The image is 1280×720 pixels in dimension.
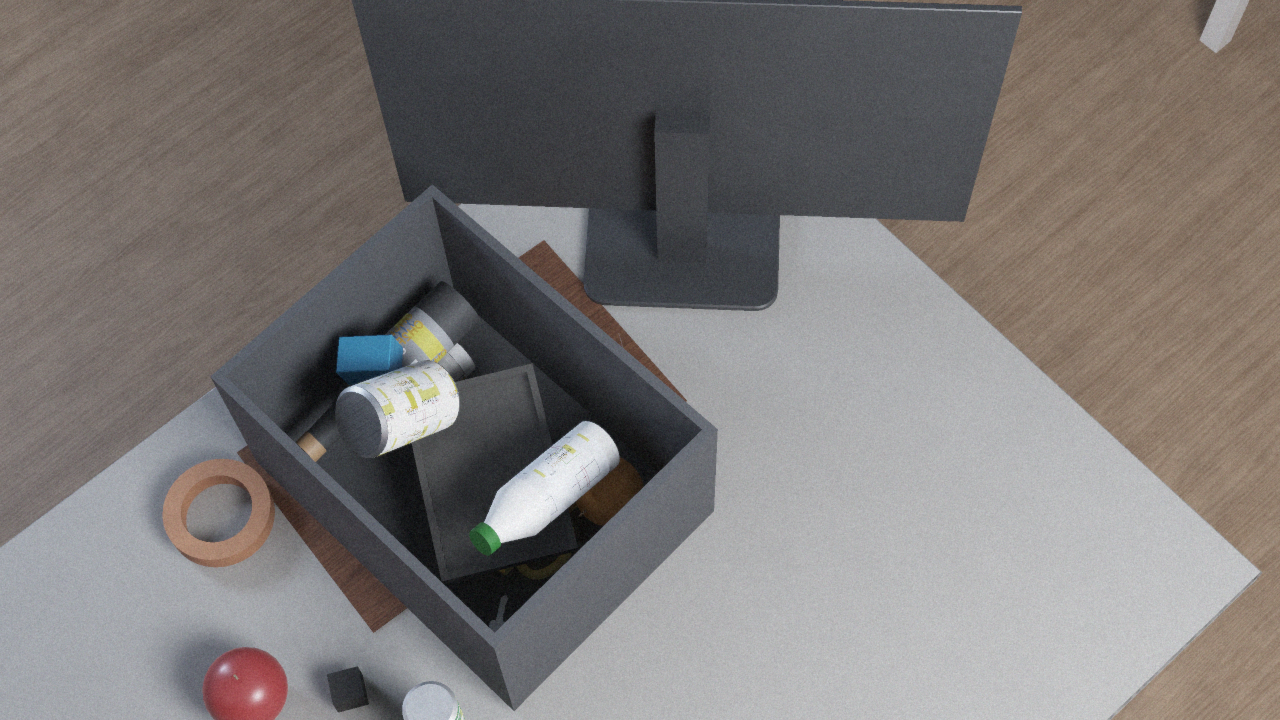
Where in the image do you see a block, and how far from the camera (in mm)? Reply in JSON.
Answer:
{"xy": [367, 357], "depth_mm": 1888}

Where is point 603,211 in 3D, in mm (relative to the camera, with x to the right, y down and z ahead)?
(-42, -171, 2120)

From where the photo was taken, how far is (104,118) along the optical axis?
2.920 m

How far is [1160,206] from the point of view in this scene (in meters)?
2.812

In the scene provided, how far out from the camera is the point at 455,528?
1.879 meters

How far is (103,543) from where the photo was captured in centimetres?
196.9

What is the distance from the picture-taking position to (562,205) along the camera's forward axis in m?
2.041

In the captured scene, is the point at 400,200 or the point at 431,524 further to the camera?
the point at 400,200

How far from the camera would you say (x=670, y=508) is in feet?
5.997

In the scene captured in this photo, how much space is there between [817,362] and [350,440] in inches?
21.05

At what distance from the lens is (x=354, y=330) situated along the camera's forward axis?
195.2cm

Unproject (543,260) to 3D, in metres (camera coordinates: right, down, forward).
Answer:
(-0.110, -0.114, 2.105)

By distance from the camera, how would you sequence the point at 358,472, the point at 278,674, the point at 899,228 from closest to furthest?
the point at 278,674, the point at 358,472, the point at 899,228

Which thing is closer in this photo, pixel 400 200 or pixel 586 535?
pixel 586 535

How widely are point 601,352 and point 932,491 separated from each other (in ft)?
1.337

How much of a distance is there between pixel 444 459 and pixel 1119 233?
1.318m

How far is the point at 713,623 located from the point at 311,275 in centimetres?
111.9

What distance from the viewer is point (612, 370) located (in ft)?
6.067
